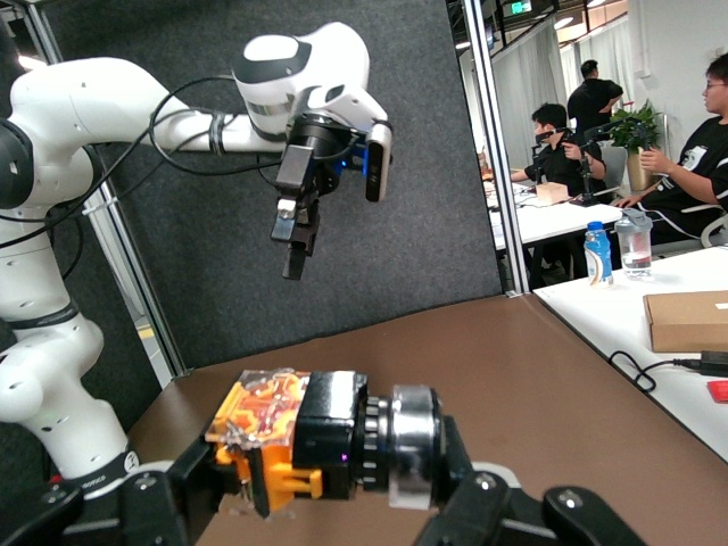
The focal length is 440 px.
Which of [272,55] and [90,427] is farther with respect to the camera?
[90,427]

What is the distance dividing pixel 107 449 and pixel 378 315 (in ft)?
2.92

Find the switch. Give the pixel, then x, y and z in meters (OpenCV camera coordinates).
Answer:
(317, 439), at (-0.014, 0.046, 0.122)

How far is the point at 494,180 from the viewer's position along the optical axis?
4.431 feet

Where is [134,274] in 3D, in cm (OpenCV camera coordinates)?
(-73.8, -0.2, 139.1)

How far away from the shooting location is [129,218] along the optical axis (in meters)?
1.41

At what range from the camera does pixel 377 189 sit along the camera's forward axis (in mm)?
530

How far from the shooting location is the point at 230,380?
134.0 cm

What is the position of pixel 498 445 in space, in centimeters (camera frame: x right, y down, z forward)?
(23.6, 30.4, 78.3)

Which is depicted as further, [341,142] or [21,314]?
[21,314]

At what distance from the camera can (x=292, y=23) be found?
130.6 cm

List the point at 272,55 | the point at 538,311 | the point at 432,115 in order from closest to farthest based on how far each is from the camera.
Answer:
the point at 272,55, the point at 538,311, the point at 432,115

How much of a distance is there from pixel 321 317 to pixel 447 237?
0.50 metres

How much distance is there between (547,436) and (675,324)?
1.282 feet

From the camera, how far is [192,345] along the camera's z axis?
1.50m

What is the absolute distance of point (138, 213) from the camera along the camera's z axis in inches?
55.59

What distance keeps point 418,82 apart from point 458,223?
455mm

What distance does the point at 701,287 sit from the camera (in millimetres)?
1140
